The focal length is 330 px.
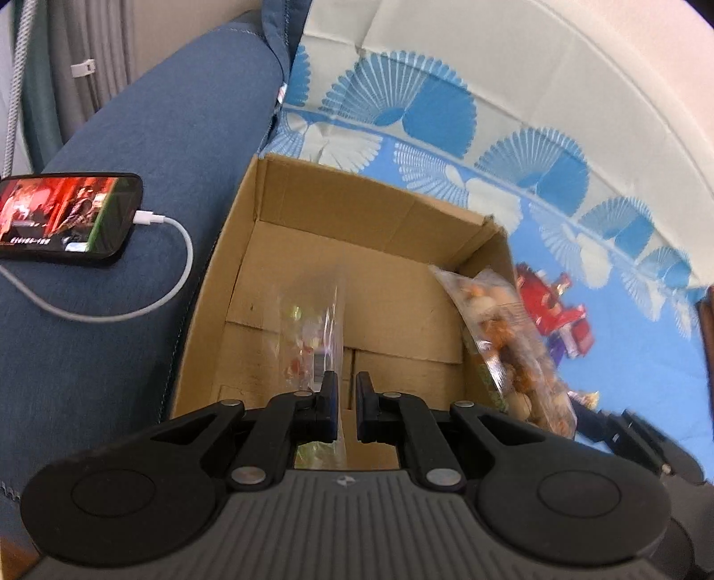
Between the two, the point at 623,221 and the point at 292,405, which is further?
the point at 623,221

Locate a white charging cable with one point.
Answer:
[189, 256]

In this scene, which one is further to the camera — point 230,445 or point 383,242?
point 383,242

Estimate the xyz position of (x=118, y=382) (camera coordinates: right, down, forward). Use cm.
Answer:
(-15.2, 5.6, 17.6)

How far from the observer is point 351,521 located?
0.155 ft

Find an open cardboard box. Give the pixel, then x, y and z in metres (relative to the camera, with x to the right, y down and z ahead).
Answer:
(312, 209), at (-0.039, -0.096, 0.350)

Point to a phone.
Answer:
[68,218]

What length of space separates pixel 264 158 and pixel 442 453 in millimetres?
297

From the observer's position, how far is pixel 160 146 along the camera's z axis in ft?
0.787

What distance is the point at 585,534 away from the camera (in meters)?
0.034

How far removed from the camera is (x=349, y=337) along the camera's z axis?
1.118 feet

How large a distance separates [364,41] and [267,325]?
16.93 inches

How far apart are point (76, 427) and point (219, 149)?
0.277 m

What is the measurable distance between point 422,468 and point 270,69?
0.497 m

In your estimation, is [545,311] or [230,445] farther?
[545,311]

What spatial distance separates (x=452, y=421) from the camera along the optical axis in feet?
0.293

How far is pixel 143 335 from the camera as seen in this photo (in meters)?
0.194

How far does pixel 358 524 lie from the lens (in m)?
0.047

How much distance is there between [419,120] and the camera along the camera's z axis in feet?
1.617

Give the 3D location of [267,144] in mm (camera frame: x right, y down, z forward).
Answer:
(-127, -240, 471)
